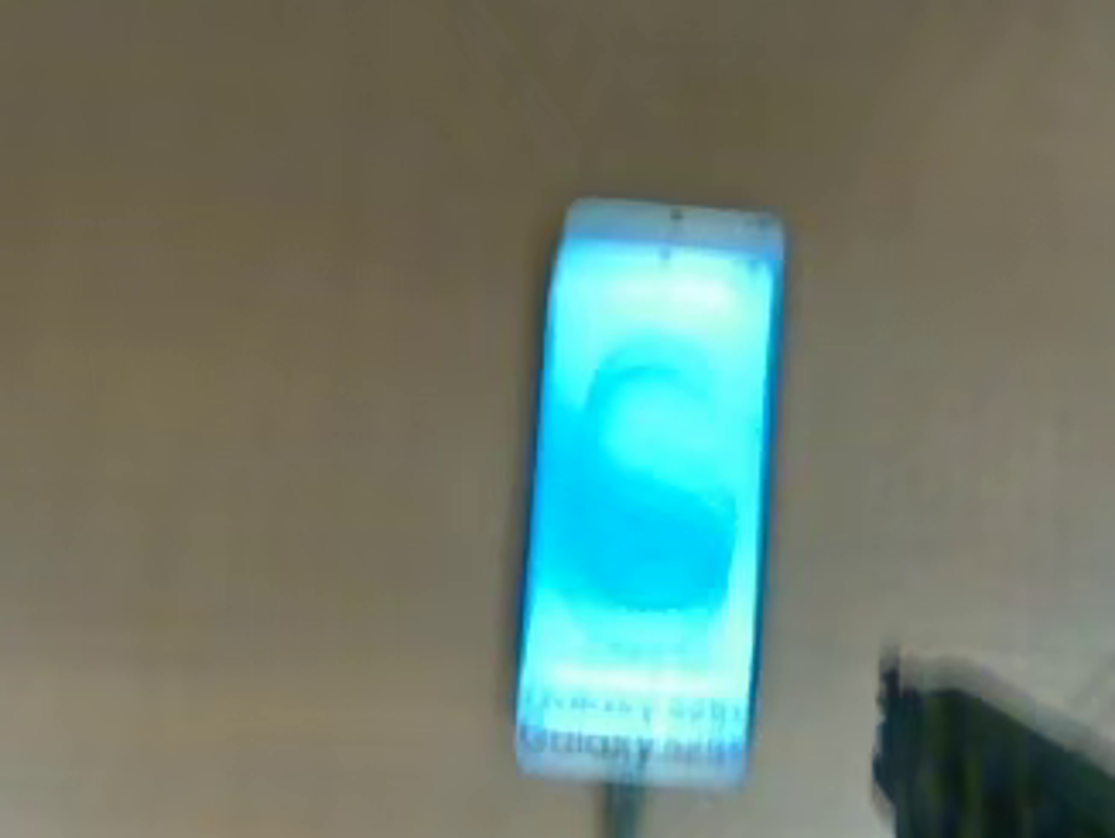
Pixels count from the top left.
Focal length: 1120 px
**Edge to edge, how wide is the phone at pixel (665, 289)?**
73 millimetres

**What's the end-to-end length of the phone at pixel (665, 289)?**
182 millimetres

